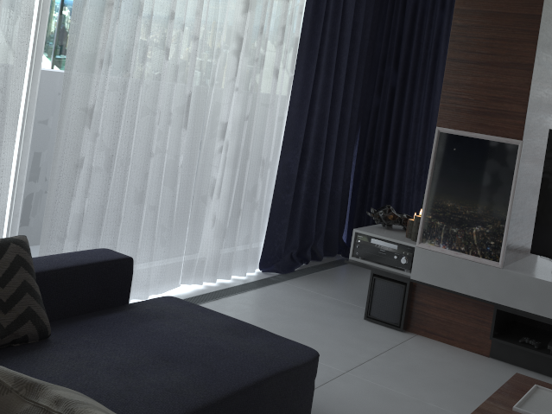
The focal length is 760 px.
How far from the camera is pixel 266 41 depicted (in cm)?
485

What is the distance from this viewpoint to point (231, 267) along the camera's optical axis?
5.05 metres

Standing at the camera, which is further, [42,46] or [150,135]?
[150,135]

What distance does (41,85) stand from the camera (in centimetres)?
372

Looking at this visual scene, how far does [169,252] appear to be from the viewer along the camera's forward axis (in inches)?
176

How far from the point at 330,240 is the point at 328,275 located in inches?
22.7

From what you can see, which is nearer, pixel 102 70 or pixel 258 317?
pixel 102 70

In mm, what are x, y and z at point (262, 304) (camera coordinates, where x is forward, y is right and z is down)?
(4687, -83, 573)

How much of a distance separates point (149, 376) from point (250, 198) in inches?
103

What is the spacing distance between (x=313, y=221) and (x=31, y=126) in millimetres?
2651

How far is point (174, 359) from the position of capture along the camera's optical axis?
2747 mm

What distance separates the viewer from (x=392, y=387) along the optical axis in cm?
372

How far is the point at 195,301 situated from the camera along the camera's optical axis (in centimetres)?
455

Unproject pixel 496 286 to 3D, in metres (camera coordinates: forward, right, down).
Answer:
(4.25, 1.19, 0.42)

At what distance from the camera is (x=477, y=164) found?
4293 millimetres

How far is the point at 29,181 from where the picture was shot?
381cm

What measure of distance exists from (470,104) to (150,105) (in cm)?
179

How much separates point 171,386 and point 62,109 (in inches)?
63.2

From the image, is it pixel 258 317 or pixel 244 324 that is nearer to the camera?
pixel 244 324

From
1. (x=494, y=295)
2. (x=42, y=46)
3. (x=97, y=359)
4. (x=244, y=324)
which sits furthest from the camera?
(x=494, y=295)

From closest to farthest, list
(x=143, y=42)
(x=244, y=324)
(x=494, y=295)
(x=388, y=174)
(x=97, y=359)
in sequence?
(x=97, y=359)
(x=244, y=324)
(x=143, y=42)
(x=494, y=295)
(x=388, y=174)

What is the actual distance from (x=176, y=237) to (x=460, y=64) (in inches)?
75.9

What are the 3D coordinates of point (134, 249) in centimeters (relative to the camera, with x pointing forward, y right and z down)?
(421, -77, 22)
